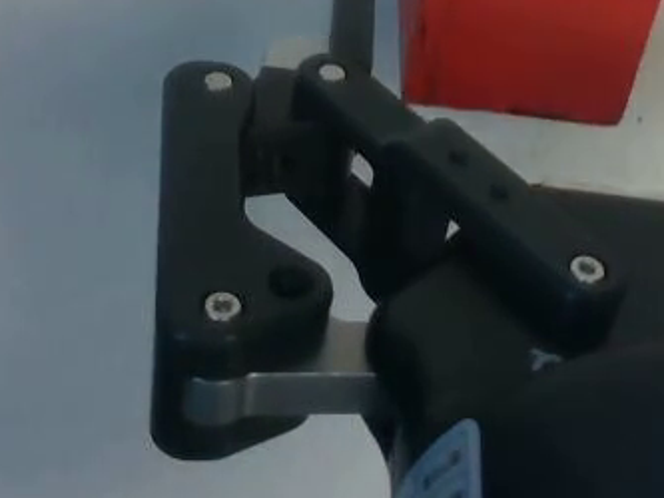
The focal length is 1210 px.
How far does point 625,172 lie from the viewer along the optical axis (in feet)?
1.090

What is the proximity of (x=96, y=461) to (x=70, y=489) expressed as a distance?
0.060 feet

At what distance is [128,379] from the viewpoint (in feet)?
1.292

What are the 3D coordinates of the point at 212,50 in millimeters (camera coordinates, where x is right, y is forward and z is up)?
(-30, 310, 51)

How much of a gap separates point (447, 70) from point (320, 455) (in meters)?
0.198

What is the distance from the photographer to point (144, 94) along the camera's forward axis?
1.052 feet

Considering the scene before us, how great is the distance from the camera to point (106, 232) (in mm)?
353

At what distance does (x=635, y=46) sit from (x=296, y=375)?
131 mm

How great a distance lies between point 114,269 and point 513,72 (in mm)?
156

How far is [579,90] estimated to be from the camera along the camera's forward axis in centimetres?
25.5

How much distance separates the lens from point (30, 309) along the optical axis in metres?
0.374

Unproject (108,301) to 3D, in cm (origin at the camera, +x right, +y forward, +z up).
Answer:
(-6.6, 37.1, -1.6)

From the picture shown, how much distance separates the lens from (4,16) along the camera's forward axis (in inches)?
12.07

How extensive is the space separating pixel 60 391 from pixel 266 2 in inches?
6.29

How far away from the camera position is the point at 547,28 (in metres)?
0.245

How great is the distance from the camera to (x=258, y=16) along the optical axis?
0.995 ft

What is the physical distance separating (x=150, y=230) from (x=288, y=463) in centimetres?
11.0

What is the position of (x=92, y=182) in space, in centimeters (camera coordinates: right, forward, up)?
(-6.6, 34.1, 1.9)
